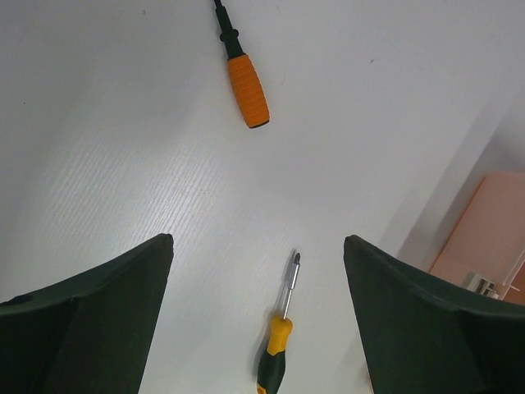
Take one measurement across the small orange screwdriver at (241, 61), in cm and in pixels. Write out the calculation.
True size ≈ 2.1 cm
Endpoints: (227, 66), (249, 59)
Apparent size = √((249 − 227)² + (66 − 59)²) = 23 px
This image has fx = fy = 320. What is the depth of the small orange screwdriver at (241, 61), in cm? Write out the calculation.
Distance = focal length × true size ÷ apparent size = 320 × 2.1 ÷ 23 = 29.2 cm
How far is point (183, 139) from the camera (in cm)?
29.8
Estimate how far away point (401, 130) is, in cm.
40.0
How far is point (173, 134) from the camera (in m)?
0.29
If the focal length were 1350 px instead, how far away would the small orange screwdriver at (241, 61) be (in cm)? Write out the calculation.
Distance = focal length × true size ÷ apparent size = 1350 × 2.1 ÷ 23 = 123.3 cm
